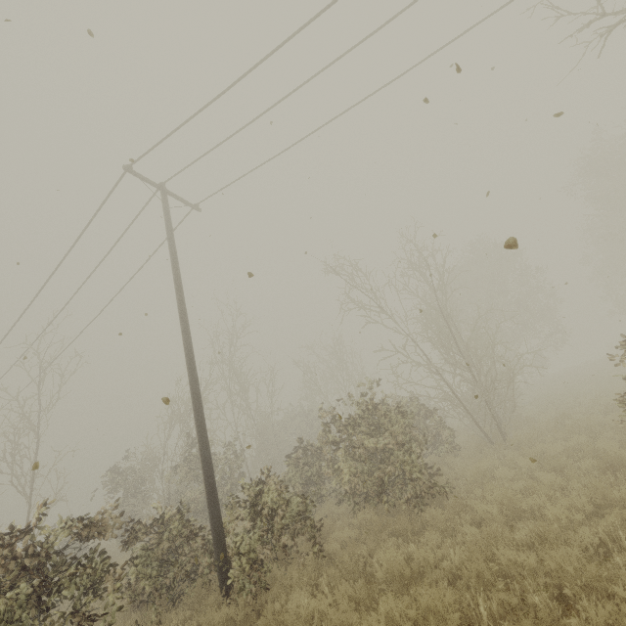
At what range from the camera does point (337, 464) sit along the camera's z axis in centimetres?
985

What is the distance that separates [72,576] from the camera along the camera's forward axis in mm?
5504

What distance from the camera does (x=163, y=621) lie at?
6.75 m

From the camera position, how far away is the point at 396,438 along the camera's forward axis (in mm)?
9992

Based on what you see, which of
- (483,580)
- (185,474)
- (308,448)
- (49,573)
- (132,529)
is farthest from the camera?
(185,474)

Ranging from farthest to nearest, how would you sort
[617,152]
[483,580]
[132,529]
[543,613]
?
[617,152] → [132,529] → [483,580] → [543,613]

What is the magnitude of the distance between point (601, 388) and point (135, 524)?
2062cm

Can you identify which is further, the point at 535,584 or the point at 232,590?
the point at 232,590

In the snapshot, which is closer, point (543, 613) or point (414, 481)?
point (543, 613)

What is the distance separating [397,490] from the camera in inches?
344

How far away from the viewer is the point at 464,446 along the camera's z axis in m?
14.3

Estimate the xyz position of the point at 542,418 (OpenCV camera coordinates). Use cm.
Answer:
(1009, 463, 1377)

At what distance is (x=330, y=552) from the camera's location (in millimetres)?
7691

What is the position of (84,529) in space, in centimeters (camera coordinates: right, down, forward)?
(-423, 401, 580)

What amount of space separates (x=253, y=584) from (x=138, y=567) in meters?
2.68

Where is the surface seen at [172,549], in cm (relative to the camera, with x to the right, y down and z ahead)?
(-334, 562, 745)

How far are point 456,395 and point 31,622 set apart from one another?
13555 mm

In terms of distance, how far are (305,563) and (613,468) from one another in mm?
6974

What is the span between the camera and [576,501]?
5703mm

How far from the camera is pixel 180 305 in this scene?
30.5ft

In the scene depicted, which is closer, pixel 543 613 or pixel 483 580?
pixel 543 613
